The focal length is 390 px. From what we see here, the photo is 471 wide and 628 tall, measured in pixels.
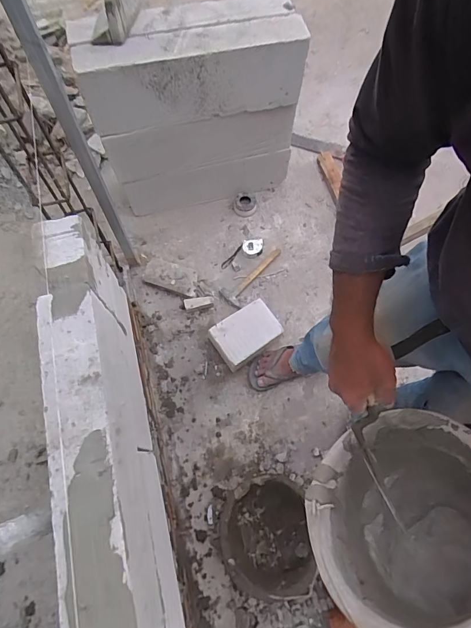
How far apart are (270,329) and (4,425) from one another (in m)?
0.86

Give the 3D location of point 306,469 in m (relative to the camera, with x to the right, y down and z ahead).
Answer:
(0.209, 0.456, 1.158)

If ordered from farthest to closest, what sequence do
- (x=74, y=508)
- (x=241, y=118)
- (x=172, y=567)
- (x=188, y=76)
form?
(x=241, y=118) > (x=188, y=76) > (x=172, y=567) > (x=74, y=508)

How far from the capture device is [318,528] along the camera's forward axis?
575 mm

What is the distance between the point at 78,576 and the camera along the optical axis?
1.851 ft

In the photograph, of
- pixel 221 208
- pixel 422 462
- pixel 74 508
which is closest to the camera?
pixel 74 508

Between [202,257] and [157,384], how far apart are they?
0.48 metres

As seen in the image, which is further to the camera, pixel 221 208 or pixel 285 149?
pixel 221 208

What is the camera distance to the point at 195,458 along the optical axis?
1.18 meters

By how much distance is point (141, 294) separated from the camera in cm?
136.3

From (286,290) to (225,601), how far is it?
926 mm

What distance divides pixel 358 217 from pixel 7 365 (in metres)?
1.24

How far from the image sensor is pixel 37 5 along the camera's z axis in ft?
6.61

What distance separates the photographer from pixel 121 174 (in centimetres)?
127.3

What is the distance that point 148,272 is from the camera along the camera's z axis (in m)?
1.35

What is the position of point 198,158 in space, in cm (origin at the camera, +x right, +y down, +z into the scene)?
(-12.2, -51.7, 127.0)

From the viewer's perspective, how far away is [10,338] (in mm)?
1313

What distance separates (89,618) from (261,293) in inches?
39.06

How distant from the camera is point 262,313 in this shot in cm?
122.0

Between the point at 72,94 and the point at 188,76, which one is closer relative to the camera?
the point at 188,76

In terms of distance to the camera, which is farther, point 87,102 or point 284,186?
point 284,186

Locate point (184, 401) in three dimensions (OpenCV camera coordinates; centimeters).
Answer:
(-16.0, 27.4, 123.2)

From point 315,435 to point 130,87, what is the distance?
1.10 meters
